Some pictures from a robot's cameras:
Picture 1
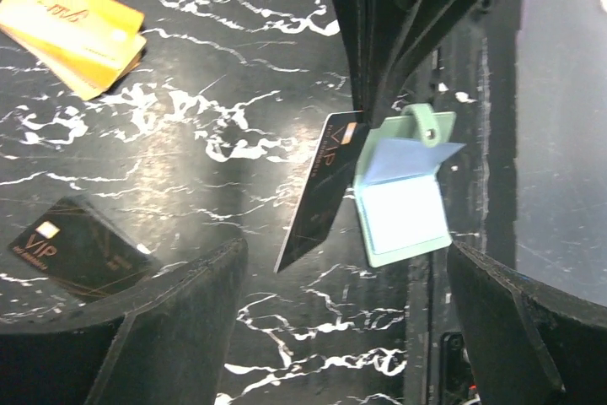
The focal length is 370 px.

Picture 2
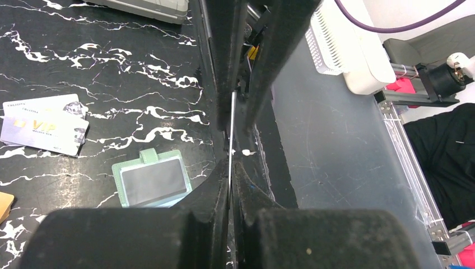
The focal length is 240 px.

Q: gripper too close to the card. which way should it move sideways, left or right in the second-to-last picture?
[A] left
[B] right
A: [B]
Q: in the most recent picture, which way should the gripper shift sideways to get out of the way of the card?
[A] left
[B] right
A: [B]
